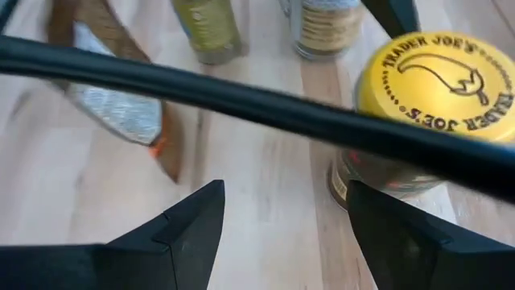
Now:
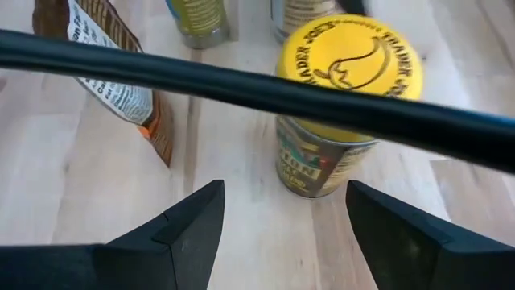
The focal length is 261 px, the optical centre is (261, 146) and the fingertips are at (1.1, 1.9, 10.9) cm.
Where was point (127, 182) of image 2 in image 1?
[135, 197]
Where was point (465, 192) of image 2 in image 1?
[486, 222]
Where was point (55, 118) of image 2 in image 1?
[72, 131]
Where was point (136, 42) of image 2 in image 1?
[146, 58]
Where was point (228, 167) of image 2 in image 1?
[235, 185]
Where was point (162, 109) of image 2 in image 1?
[171, 125]
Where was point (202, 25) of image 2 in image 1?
[213, 42]
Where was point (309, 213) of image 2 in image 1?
[316, 235]
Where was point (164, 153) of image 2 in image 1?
[172, 169]
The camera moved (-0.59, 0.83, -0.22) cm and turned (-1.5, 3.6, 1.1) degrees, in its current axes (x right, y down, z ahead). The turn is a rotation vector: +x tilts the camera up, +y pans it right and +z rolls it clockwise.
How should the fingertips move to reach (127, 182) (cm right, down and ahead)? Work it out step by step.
In image 1: (135, 197)
Lens distortion: small
With the camera's turn undone = (135, 197) rotated by (1.5, -3.6, -1.1) degrees = (116, 194)
Shift in y = 194 - 182 = 12 px
Pixels from centre = 194 - 146 = 48 px
Depth = (focal length * move down - pixels from centre * move ahead) / shift = (261 * 0.83 - 48 * (-0.22)) / 12 = (216.63 - (-10.56)) / 12 = 227.19 / 12 = 18.9 cm
Right of the camera = (x - centre x) * depth / focal length = (127 - 261) * 18.9 / 261 = -9.7 cm
Down from the camera = (y - centre y) * depth / focal length = (182 - 146) * 18.9 / 261 = 2.6 cm
From the fingertips = (right, down, depth) - fingertips = (-9.7, 2.6, 18.9) - (1.1, 1.9, 10.9) = (-10.8, 0.7, 8.0) cm
If I closed now, would that point be between the fingertips? no
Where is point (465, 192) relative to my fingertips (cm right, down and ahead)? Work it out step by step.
In image 1: (486, 222)
Lens distortion: small, but there's too little parallax to triangulate reliably
Depth: about 17.3 cm
Right of the camera = (x - centre x) * depth / focal length = (465 - 261) * 17.3 / 261 = 13.5 cm
Down from the camera = (y - centre y) * depth / focal length = (192 - 146) * 17.3 / 261 = 3.0 cm
From the fingertips = (right, down, depth) - fingertips = (13.5, 3.0, 17.3) - (1.1, 1.9, 10.9) = (12.4, 1.1, 6.4) cm
If I closed now, would that point be between the fingertips? no
